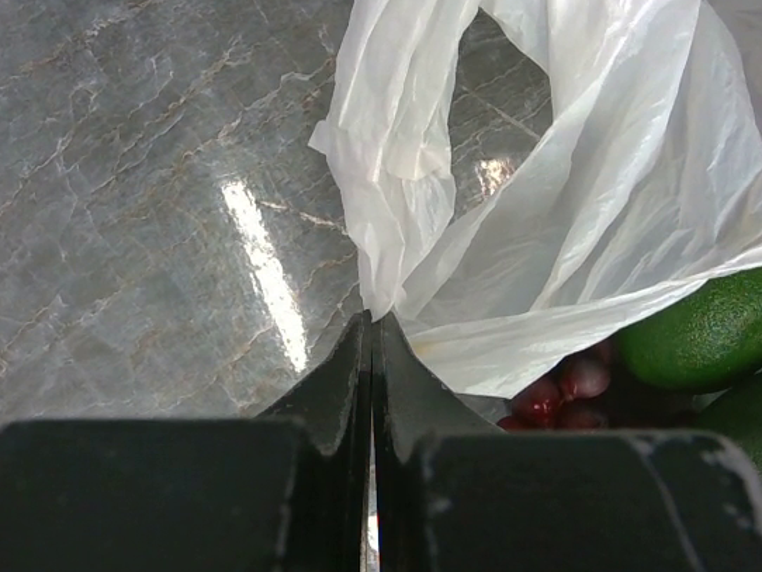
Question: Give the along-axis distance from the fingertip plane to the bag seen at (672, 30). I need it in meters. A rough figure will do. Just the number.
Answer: 0.08

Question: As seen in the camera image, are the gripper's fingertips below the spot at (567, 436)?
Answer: no

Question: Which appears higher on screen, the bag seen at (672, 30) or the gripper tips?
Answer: the bag seen at (672, 30)

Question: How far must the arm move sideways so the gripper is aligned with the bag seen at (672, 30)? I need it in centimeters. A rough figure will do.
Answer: right: 9

